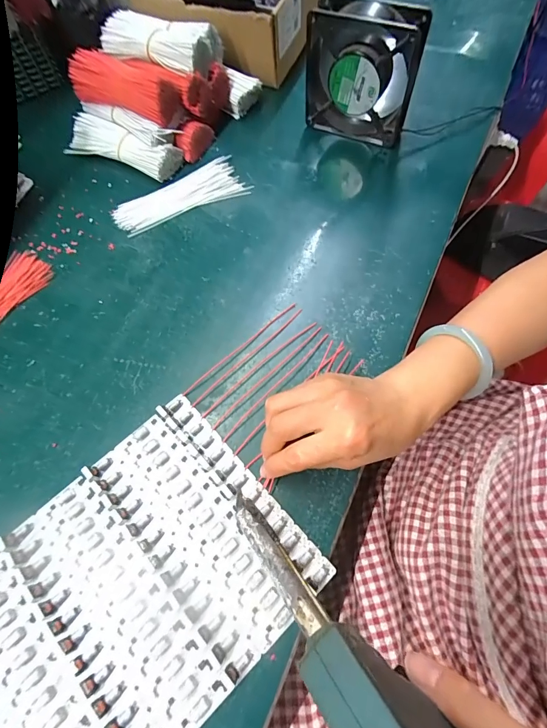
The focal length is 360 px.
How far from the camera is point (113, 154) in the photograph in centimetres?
45.8

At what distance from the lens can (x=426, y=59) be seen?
1.636 ft

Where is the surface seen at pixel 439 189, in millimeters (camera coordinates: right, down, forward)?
(192, -202, 412)

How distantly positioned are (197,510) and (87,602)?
3.90 inches

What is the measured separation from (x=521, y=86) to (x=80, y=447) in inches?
65.02

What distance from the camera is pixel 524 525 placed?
225 millimetres

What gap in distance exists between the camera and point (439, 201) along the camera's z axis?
0.404 metres

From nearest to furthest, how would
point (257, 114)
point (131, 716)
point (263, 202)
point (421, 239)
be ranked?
point (131, 716) → point (421, 239) → point (263, 202) → point (257, 114)

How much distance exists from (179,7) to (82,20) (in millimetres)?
141

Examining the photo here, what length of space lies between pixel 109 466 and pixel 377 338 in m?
0.266

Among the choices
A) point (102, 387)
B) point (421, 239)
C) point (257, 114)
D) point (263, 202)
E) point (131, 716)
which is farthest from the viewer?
point (257, 114)

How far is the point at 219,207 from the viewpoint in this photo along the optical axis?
42.4 cm

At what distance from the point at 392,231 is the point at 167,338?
10.62 inches

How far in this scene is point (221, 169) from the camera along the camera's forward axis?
1.460ft

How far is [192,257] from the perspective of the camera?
0.395 meters

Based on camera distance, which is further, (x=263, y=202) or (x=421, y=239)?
(x=263, y=202)

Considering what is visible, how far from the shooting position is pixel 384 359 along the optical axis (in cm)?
33.0

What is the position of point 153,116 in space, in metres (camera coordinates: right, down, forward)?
(-0.141, -0.292, 0.419)

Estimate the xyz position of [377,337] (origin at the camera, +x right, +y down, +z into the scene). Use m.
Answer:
(0.099, -0.026, 0.340)

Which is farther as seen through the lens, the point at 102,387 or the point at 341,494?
the point at 102,387

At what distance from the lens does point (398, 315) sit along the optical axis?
0.348m

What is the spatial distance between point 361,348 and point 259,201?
0.735ft
